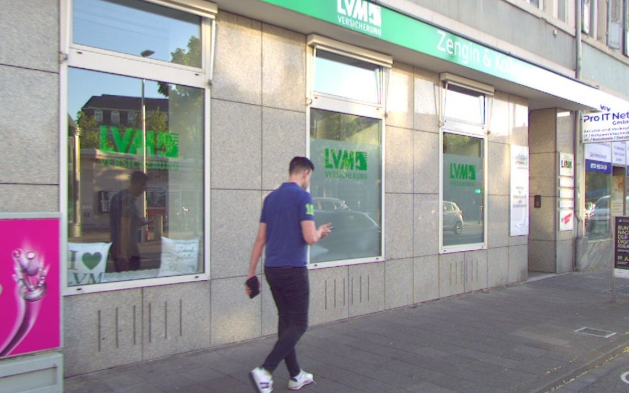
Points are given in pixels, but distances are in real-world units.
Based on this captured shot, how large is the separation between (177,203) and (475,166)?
518cm

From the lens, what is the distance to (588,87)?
11245mm

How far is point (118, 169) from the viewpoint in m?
13.0

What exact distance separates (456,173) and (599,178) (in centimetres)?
983

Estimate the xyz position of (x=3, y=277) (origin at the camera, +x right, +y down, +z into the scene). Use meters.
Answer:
(-2.18, 0.55, 3.78)

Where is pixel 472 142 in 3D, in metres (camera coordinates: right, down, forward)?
(2.67, -0.89, 9.71)

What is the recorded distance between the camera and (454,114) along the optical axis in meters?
9.95

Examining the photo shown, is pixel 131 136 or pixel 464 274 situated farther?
pixel 464 274

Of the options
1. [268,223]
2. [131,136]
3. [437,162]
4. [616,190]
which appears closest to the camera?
[268,223]

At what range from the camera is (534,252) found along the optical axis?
38.9 feet

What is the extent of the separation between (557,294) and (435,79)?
368 centimetres

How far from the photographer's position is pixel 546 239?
11.7m

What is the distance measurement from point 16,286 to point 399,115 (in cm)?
530

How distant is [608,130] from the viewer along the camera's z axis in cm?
1206

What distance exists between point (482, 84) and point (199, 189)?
5456 mm

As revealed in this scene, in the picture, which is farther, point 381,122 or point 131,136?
point 381,122

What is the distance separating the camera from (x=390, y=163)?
24.6ft

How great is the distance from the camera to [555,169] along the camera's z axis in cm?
1158

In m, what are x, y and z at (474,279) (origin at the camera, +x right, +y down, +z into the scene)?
(2.53, 1.27, 9.08)

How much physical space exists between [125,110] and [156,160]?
673 centimetres

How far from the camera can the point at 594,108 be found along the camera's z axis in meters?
12.5

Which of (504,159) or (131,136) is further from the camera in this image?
(504,159)

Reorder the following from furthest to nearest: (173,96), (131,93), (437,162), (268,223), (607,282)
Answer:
(607,282) → (131,93) → (437,162) → (173,96) → (268,223)
